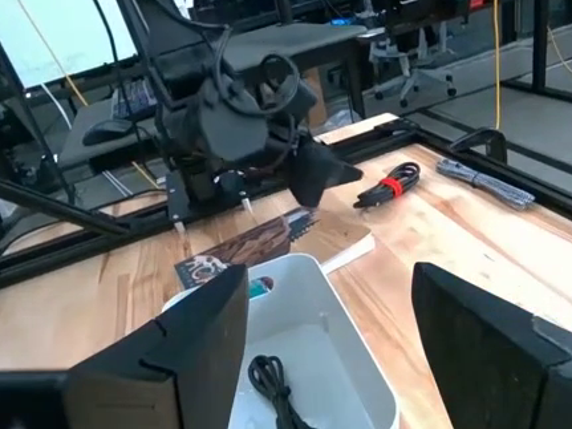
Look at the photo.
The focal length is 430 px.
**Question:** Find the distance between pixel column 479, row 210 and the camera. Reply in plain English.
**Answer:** About 52.4 cm from the camera.

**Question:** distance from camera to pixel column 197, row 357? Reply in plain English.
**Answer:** Roughly 6.7 cm from the viewpoint.

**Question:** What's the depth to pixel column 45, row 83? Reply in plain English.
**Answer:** 266.5 cm or so.

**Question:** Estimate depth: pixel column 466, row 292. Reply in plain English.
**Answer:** Somewhere near 8.6 cm.

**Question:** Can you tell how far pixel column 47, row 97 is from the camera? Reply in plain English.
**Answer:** 276.7 cm from the camera.

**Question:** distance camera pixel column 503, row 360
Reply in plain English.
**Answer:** 6.8 cm or so.

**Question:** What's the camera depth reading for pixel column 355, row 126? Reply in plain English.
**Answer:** That's 84.2 cm.

